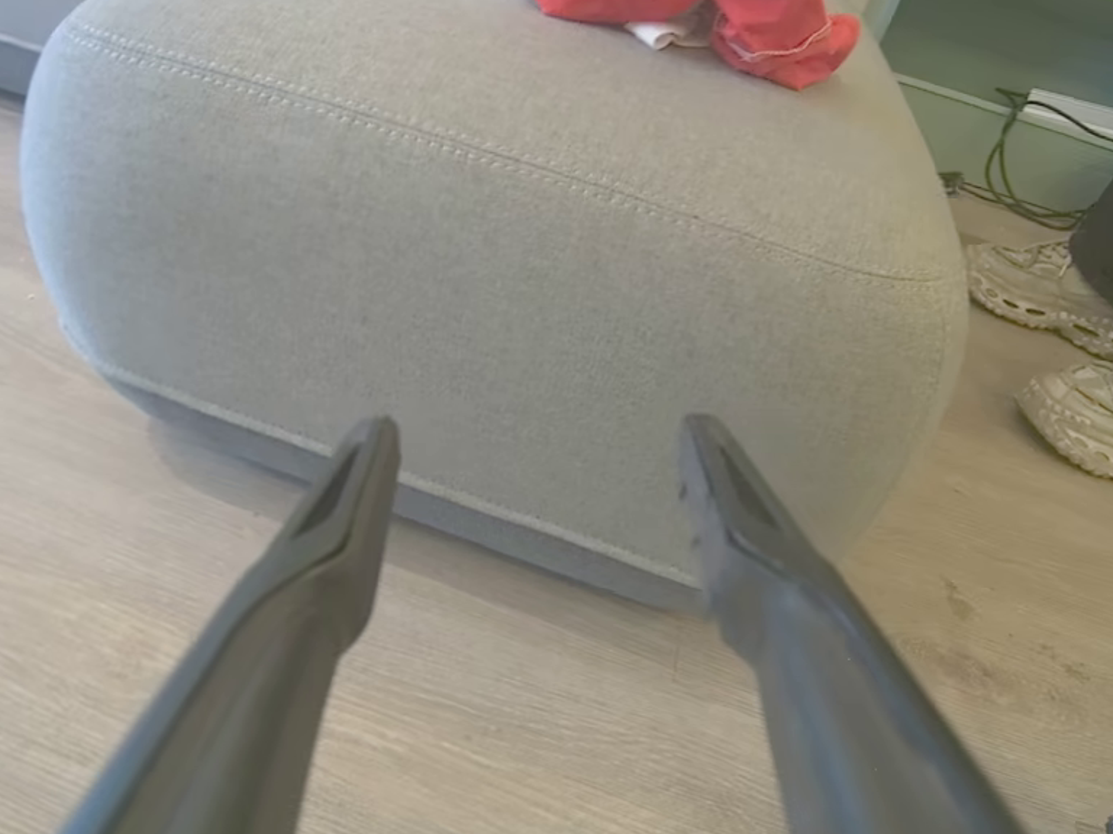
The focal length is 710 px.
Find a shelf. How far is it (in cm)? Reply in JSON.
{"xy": [1094, 3], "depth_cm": 144.9}
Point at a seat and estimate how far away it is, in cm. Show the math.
Location: (506, 213)
Edges: (41, 55), (951, 392)
Span in the image = √((951 - 41)² + (392 - 55)²) = 970 px
True span ≈ 53.7 cm
Distance = focal length · true span / span in the image = 710 · 53.7 / 970 = 39.3 cm
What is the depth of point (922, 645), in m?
0.606
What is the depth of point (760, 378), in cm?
36.6
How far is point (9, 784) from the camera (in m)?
0.392
